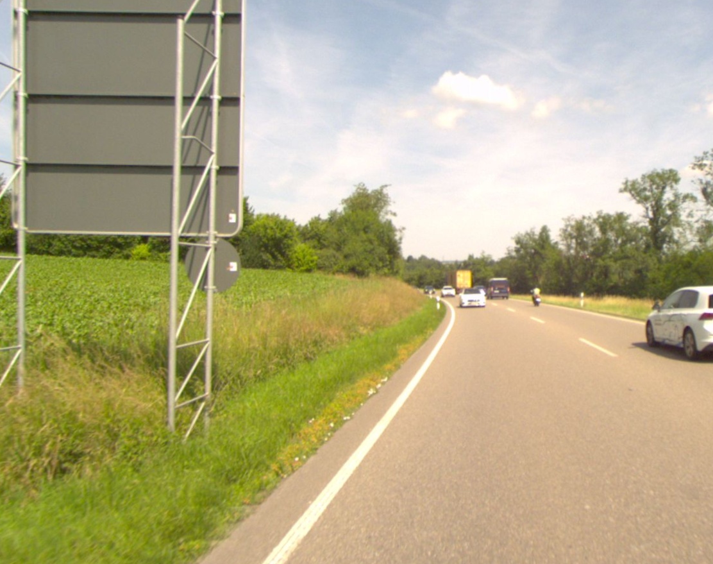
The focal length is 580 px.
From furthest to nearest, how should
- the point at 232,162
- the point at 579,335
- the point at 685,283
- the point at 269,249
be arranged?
the point at 685,283 → the point at 269,249 → the point at 579,335 → the point at 232,162

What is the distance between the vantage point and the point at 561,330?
1904 cm

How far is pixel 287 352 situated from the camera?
1162cm

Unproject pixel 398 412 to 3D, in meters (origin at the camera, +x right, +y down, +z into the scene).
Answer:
(0.64, 1.79, 8.06)

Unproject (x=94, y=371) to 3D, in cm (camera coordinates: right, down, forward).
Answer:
(-317, 116, 847)

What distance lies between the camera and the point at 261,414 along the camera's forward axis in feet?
26.4

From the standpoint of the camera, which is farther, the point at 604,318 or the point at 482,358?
the point at 604,318

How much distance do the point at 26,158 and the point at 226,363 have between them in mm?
4237

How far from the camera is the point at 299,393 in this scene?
8851 millimetres

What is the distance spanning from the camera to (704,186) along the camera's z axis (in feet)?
212

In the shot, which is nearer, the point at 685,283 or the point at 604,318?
the point at 604,318

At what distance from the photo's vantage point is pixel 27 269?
127 feet

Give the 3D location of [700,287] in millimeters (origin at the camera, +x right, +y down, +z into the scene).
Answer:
(41686, 658, 63288)

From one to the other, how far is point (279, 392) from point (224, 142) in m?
3.88

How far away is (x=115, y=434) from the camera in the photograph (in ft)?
20.6

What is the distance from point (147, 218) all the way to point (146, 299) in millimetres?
17623

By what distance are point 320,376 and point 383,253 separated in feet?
160

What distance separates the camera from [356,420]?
25.1 feet

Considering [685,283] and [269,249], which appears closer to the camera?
[269,249]

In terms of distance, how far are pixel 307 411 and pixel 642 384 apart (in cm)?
520

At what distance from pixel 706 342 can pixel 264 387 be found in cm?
762

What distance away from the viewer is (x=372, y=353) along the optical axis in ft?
42.3

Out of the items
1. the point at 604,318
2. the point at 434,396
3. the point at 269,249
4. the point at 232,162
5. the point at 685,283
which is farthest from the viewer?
the point at 685,283
